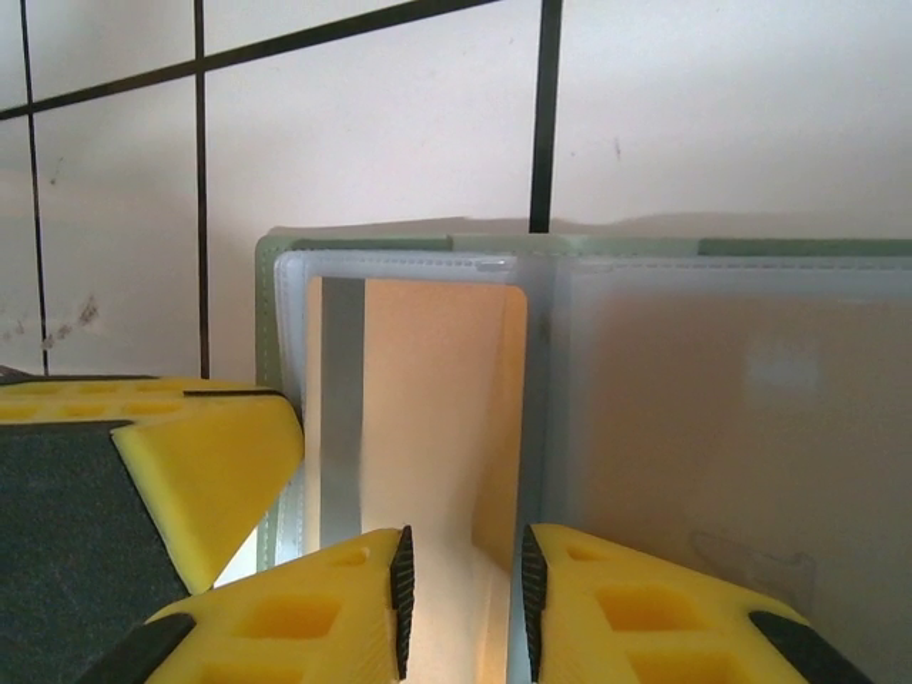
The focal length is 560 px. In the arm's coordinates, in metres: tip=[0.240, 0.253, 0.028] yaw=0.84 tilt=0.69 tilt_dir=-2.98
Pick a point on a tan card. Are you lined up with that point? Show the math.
Tan card: pixel (428, 399)
Going straight down, the gripper lands at: (499, 534)
Gap right in the image ≈ -0.015 m
Gap up in the image ≈ 0.024 m
Image right, in the arm's axes = (cos(yaw), sin(yaw)) = (cos(0.84), sin(0.84)) = (0.667, 0.745)
Image up, in the arm's axes = (-sin(yaw), cos(yaw)) = (-0.745, 0.667)
Move = gap right × image right + gap up × image up = -0.015 × (0.667, 0.745) + 0.024 × (-0.745, 0.667) = (-0.028, 0.005) m
New position = tip + move = (0.240, 0.253) + (-0.028, 0.005) = (0.212, 0.258) m
Distance to move = √((-0.028)² + 0.005²) = 0.028 m
Lined up (within 0.02 m)? 0.028 ≥ 0.02, so no
